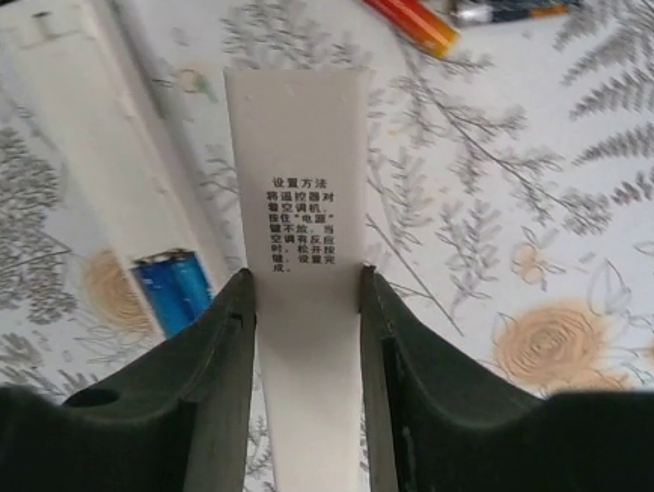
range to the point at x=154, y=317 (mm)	212
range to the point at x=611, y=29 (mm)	190
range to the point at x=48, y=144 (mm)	204
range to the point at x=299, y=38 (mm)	189
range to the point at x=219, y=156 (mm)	208
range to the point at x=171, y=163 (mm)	192
